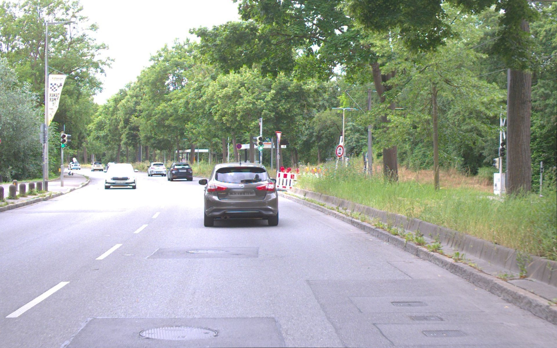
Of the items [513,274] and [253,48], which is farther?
[253,48]

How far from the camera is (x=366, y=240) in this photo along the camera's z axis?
19461 millimetres

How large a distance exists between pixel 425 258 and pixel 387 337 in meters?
7.27

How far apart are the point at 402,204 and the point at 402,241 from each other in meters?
3.70

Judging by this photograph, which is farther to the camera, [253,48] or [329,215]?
[253,48]

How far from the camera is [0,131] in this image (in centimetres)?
7203

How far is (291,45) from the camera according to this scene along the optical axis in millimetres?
35032

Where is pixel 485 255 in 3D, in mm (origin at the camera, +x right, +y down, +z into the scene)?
(2901, 1179, 13821)

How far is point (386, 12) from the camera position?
59.4ft

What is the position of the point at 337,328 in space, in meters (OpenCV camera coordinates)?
(0.56, 1.43, 9.03)

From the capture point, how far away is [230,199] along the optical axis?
2247 centimetres

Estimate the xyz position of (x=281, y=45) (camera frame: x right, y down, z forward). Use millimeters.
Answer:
(173, -4258, 34234)

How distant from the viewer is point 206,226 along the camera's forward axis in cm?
2414

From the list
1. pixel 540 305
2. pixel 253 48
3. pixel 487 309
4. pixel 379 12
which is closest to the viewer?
pixel 540 305

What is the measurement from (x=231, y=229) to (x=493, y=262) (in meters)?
10.5

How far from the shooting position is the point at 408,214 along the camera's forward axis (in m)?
20.9

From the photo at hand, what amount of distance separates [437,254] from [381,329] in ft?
20.5

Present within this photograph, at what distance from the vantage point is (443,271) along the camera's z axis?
13.9 metres

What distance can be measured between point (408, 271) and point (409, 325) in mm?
4624

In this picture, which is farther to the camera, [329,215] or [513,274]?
[329,215]

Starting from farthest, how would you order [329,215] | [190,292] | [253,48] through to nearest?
1. [253,48]
2. [329,215]
3. [190,292]

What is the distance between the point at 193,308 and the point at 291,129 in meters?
56.1

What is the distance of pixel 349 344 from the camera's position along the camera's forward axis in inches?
331
